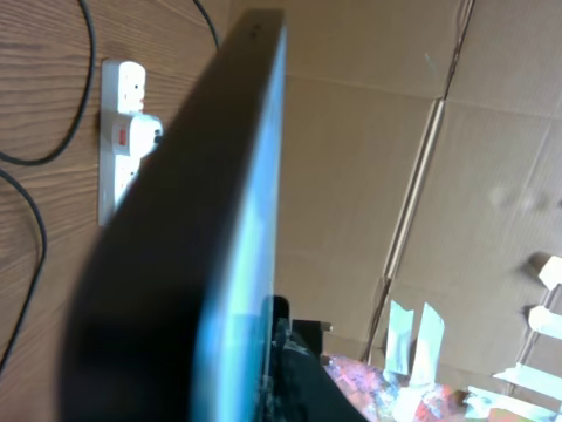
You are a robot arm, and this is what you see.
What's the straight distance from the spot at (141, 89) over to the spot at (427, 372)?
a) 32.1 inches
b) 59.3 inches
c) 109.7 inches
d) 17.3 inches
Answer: a
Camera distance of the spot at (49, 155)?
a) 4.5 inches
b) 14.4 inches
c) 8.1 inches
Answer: b
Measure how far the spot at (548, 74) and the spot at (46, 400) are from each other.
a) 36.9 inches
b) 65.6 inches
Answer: a
